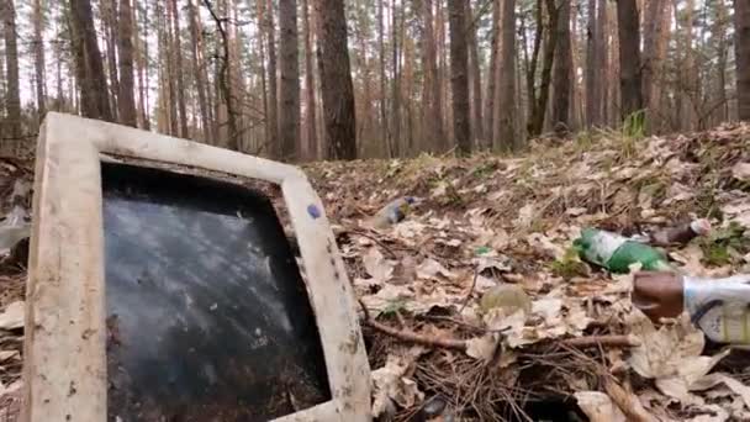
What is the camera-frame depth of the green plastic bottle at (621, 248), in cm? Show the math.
Edges: (574, 240), (667, 269)
Actual span across the view ≈ 32.6 cm
Span in pixels = √((667 − 574)² + (269 − 240)²) = 97 px
Focal length ≈ 540 px
Distance = focal length × actual span / span in pixels = 540 × 32.6 / 97 = 181.5 cm
